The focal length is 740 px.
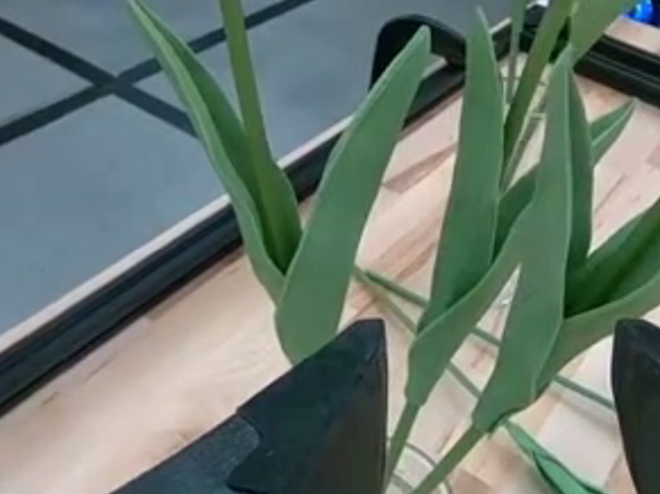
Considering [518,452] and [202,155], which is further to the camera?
[202,155]

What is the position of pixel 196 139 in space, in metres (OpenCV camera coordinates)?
(-0.358, -0.297, 2.079)

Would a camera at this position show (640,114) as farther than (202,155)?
No

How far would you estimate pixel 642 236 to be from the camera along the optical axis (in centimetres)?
15.2

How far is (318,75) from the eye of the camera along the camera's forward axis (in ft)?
7.890

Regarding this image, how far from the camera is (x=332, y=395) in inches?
3.15

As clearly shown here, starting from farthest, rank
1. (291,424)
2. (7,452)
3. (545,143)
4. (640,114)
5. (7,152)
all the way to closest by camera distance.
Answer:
(7,152)
(640,114)
(7,452)
(545,143)
(291,424)

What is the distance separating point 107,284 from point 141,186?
1499mm

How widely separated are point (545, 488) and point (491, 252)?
0.240 m

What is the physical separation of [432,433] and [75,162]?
1.741m

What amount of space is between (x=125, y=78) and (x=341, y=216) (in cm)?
225.5

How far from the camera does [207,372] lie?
427mm

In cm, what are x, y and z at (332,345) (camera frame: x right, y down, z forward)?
(0.1, 1.3, 9.6)

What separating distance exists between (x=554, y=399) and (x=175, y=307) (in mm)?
234

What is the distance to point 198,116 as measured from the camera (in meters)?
0.179

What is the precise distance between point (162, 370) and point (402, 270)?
0.548 feet

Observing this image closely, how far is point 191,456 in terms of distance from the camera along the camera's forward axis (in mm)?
69

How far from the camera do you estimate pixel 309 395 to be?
8.0cm

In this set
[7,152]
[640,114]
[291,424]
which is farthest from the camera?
[7,152]

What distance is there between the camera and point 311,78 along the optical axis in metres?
2.387

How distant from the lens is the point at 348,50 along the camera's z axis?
2.541m

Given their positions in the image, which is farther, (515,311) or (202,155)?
(202,155)

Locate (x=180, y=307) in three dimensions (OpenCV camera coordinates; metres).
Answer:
(-0.088, 0.036, 0.462)
